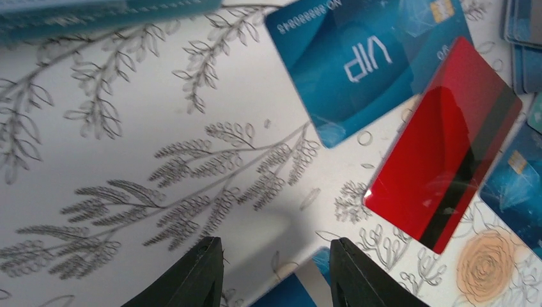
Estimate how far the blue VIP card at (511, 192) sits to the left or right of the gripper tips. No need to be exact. Right: 0.12 m
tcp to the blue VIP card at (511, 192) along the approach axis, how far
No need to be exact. ~0.05 m
